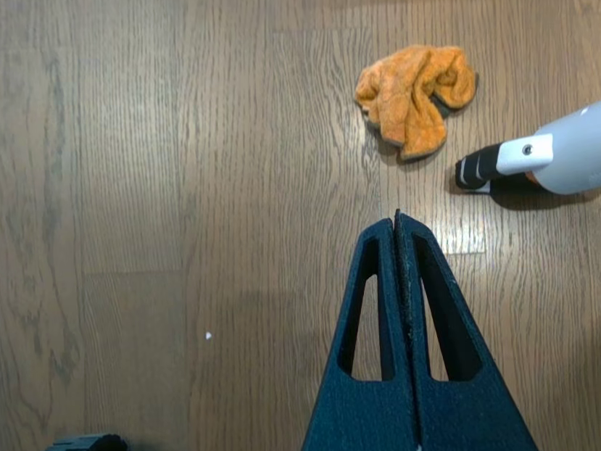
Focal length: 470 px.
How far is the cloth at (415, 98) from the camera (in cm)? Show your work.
Real size ≈ 13.1 cm
Endpoints: (375, 126), (469, 63)
Apparent size = √((469 - 375)² + (126 - 63)²) = 113 px
Depth = focal length · real size / apparent size = 470 · 13.1 / 113 = 54.5 cm
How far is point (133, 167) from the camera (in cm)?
58.7
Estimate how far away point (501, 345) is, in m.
0.563
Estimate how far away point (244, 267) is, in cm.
57.7
